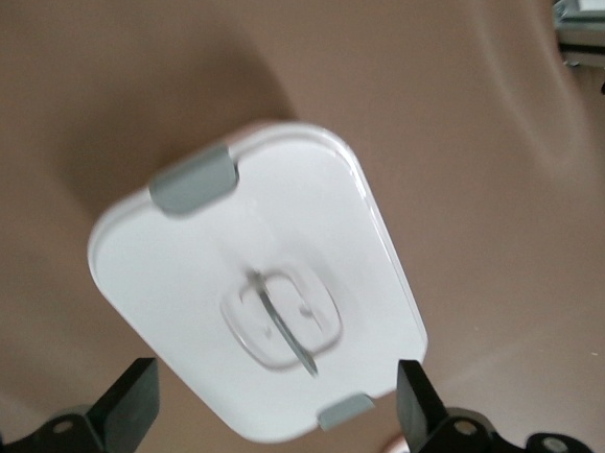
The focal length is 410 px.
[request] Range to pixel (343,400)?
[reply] 446 mm
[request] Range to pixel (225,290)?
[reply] 352 mm
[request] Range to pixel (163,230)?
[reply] 315 mm
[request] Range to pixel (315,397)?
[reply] 435 mm
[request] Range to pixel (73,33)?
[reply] 375 mm
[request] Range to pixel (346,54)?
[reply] 430 mm
